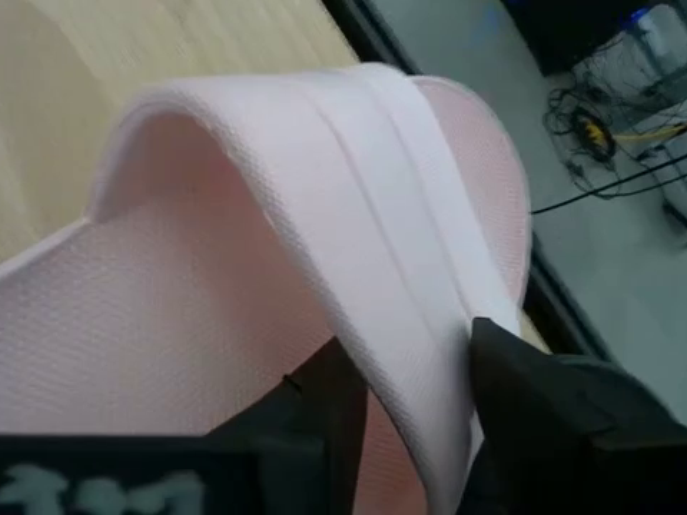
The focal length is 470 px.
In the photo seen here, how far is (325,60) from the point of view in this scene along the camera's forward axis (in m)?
0.175

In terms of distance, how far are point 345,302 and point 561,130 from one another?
2.134 metres

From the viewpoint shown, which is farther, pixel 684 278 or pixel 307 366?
pixel 684 278

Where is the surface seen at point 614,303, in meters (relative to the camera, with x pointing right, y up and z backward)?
(1.034, -0.177, -1.695)

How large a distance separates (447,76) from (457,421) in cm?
175.4

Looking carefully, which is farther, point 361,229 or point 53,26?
point 53,26

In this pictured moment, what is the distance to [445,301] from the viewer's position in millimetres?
105

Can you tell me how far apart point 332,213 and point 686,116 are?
2.647 metres

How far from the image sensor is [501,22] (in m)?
1.964

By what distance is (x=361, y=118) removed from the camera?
0.103 meters

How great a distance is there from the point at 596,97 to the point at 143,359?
2.505m

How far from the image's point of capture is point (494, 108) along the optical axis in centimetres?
174.6

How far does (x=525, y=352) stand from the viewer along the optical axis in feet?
0.273

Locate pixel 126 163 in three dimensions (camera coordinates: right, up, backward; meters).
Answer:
(-0.051, 0.022, -0.111)

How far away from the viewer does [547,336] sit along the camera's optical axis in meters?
0.227

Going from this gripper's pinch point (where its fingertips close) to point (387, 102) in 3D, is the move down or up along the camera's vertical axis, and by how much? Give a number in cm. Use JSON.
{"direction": "up", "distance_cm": 5.7}

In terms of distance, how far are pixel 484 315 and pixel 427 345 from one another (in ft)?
0.090

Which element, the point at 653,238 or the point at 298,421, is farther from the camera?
the point at 653,238

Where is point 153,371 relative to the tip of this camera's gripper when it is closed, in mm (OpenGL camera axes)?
(-63, -9, -7)

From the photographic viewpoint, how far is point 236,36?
0.522 ft

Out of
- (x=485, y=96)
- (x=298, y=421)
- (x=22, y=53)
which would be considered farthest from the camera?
(x=485, y=96)

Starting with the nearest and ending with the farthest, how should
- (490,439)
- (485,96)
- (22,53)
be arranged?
(490,439)
(22,53)
(485,96)

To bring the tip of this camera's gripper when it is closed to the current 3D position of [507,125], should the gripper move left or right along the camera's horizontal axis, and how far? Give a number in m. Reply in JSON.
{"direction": "right", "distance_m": 0.616}

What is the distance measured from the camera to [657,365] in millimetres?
1702

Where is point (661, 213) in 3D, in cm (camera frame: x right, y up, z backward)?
(151.0, 20.7, -209.0)

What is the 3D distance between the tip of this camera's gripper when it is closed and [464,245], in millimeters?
28

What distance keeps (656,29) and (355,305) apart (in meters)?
2.617
